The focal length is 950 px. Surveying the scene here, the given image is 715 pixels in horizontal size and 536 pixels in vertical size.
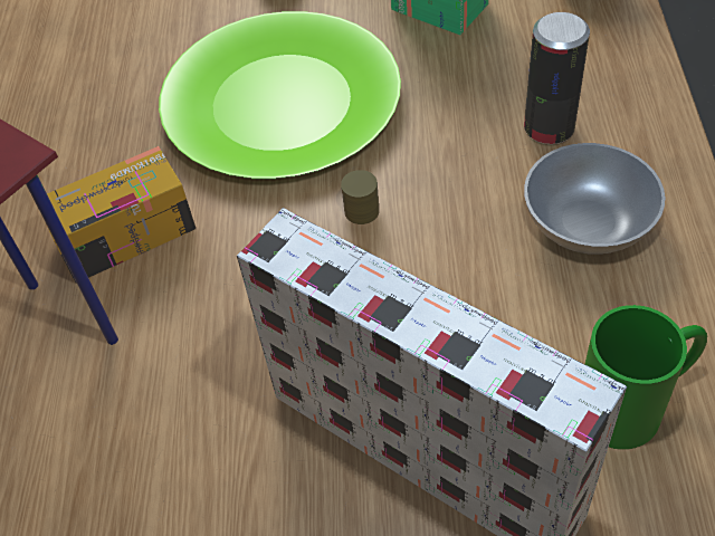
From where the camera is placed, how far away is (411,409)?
2.209 ft

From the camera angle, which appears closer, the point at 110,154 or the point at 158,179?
the point at 158,179

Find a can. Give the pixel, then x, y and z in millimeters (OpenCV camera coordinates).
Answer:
(555, 77), at (191, -183, 916)

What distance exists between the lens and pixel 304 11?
1.120 metres

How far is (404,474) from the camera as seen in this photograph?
77.1cm

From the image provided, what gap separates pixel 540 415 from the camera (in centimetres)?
57.8

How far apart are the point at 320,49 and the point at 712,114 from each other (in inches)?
40.98

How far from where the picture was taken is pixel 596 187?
94.2 cm

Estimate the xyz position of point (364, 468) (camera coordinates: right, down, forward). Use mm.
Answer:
(6, 166, 786)

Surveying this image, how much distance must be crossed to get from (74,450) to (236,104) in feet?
1.412

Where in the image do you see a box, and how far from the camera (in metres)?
(123,211), 0.890 metres

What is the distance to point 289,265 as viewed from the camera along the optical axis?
2.173ft

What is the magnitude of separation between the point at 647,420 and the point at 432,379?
222 millimetres

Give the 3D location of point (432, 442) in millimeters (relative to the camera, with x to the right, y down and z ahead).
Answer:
(55, 127, 692)

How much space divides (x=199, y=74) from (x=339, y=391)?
1.632 ft

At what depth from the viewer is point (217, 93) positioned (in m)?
1.071

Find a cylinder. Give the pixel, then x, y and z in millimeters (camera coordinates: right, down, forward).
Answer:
(360, 197), at (3, -68, 913)

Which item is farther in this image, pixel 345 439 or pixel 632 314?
pixel 345 439

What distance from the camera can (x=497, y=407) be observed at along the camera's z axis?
59.1 centimetres

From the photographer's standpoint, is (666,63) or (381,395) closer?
(381,395)
